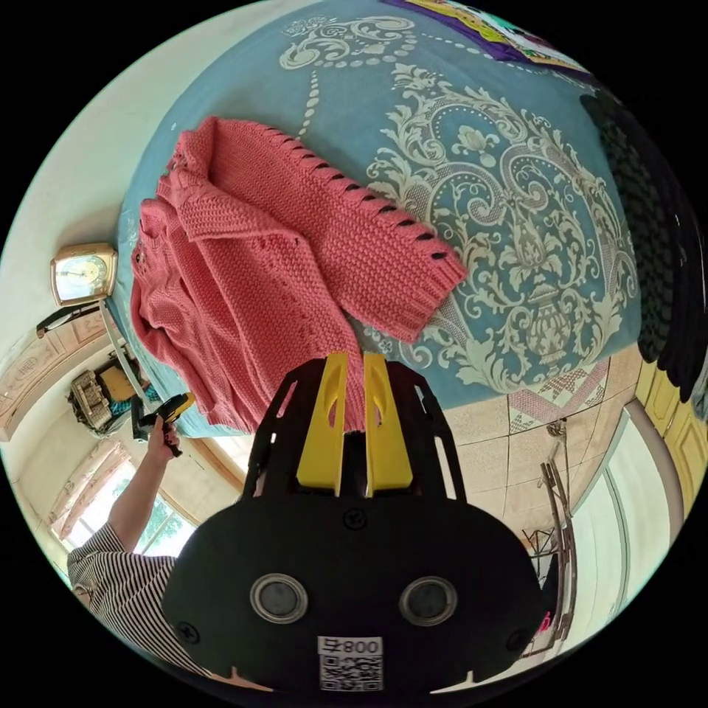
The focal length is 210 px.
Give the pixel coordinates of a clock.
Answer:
[82, 274]

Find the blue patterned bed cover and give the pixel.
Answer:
(532, 243)

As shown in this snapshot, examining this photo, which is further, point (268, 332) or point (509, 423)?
point (509, 423)

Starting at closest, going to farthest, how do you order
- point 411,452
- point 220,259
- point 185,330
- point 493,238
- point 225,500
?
1. point 411,452
2. point 493,238
3. point 220,259
4. point 185,330
5. point 225,500

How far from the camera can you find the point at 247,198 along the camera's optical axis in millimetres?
197

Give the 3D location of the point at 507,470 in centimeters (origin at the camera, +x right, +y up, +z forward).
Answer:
(93.2, -68.4, 96.9)

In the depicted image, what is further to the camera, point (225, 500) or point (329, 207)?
point (225, 500)

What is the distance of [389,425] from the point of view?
0.077 meters

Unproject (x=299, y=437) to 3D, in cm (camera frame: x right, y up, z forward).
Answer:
(-2.1, -2.9, 7.1)

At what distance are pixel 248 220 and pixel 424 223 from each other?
0.198 m

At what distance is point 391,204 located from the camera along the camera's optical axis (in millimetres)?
172

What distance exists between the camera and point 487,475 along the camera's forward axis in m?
1.037

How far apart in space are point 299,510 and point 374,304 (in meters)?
0.205

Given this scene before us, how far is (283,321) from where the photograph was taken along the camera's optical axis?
26.7 centimetres

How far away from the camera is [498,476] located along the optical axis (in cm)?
102.1

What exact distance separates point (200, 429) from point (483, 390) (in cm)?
88.0

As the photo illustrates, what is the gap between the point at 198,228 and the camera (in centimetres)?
19.4

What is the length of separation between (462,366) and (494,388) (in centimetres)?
5.5

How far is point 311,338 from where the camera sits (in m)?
0.272
